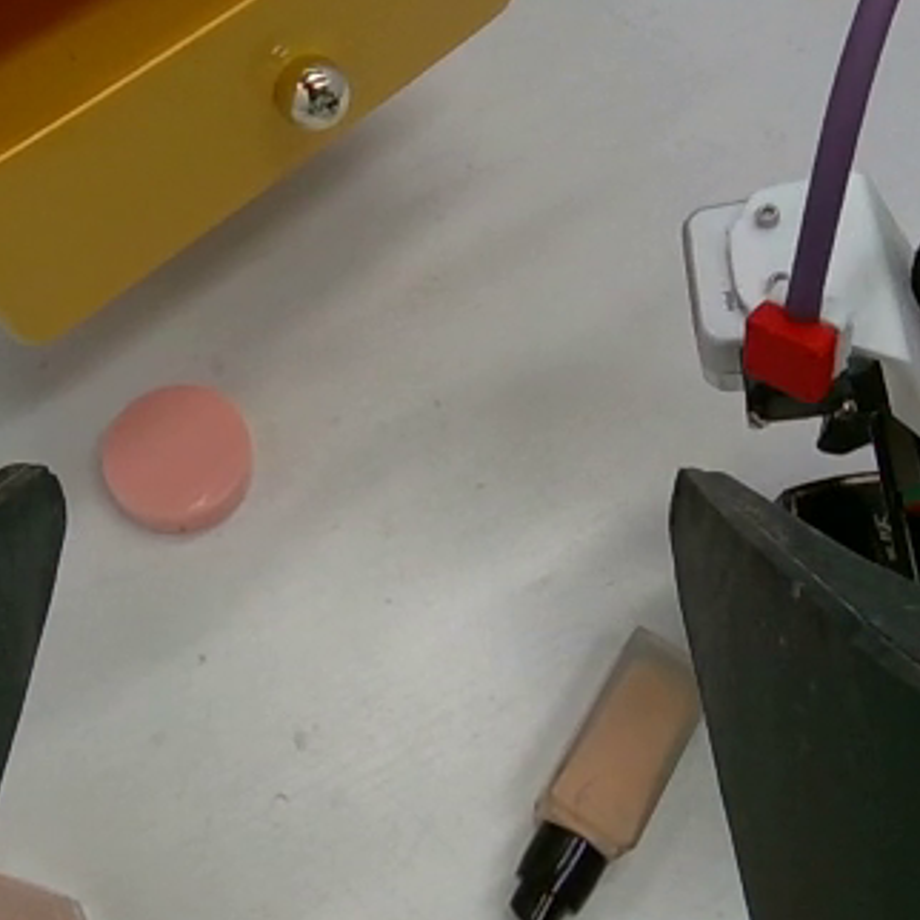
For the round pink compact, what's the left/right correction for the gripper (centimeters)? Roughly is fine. left: 8
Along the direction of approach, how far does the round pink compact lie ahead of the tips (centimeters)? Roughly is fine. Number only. 16
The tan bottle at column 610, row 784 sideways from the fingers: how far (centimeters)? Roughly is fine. right: 7
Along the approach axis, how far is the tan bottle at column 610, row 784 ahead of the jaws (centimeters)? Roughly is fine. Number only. 4
